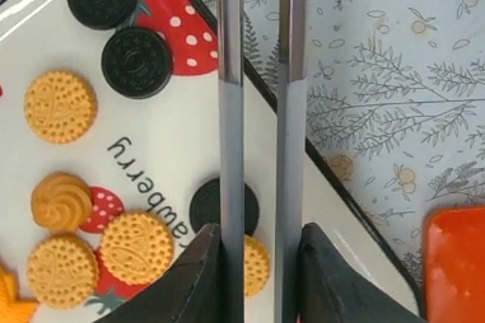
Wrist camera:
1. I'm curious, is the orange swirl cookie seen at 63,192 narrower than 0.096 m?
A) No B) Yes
B) Yes
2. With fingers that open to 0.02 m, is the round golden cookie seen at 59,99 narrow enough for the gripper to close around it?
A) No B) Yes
A) No
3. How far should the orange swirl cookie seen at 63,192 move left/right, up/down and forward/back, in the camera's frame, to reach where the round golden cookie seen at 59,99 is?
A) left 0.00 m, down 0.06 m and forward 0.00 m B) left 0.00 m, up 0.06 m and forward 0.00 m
B) left 0.00 m, up 0.06 m and forward 0.00 m
